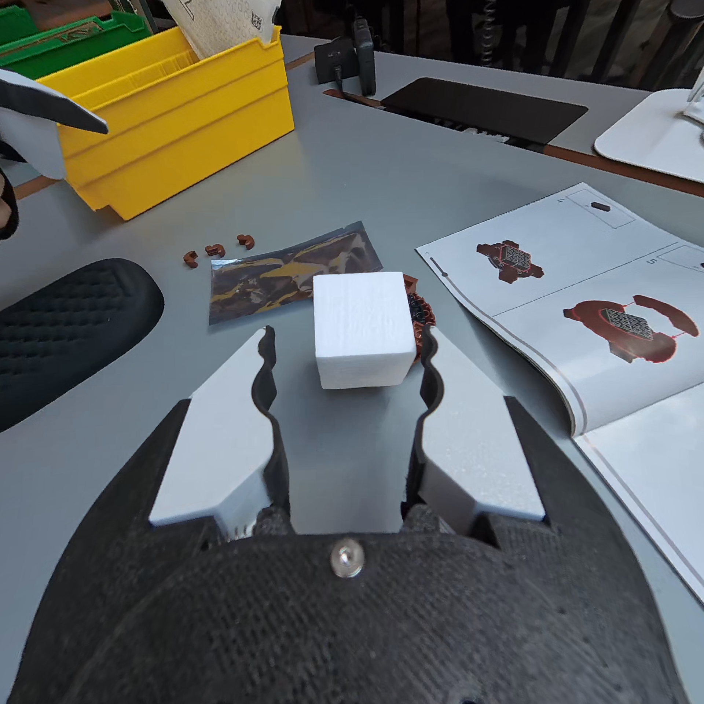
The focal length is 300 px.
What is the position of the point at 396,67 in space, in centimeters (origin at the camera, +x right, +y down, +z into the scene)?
(7.5, -48.5, 50.3)

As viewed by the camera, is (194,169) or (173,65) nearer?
(194,169)

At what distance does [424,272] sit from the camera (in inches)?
9.88

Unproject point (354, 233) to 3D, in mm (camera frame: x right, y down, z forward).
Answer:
(2, -112, 279)

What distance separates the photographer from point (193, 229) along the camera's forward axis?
13.17 inches

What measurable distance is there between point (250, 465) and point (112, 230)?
0.427 m

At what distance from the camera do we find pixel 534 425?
3.16 inches

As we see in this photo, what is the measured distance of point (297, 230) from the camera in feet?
1.006

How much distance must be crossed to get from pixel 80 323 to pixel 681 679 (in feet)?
1.366

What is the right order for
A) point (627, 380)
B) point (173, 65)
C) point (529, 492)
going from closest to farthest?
point (529, 492) → point (627, 380) → point (173, 65)

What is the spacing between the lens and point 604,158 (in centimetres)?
29.7

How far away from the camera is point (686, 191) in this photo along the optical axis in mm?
259

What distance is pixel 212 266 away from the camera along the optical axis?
0.927 ft

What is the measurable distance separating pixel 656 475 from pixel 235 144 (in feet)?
1.690

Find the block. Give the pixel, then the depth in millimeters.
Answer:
[362, 327], 147 millimeters

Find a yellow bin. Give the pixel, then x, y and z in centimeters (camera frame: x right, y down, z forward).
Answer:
[171, 110], at (-19.6, -26.3, 32.2)

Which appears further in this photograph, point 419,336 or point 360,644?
point 419,336

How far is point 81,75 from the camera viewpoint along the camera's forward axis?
39.3 cm

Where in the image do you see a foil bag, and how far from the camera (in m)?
(293, 270), 0.271 m

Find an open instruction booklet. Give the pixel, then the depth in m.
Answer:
[571,304], 0.203 m

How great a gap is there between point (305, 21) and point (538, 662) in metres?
4.504
